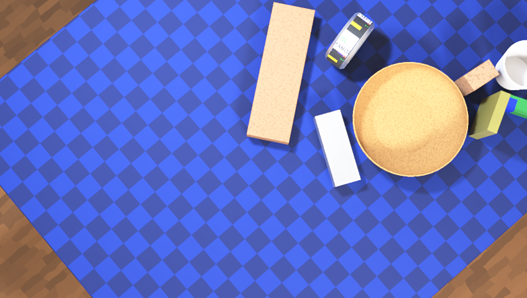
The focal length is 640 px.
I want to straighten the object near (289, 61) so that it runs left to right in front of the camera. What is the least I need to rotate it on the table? approx. 79 degrees
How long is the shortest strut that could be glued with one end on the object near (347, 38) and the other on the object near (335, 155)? approx. 61mm
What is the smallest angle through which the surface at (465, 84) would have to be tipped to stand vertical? approx. 1 degree
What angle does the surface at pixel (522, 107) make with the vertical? approx. 90 degrees
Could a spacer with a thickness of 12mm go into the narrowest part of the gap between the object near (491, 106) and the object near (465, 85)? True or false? true
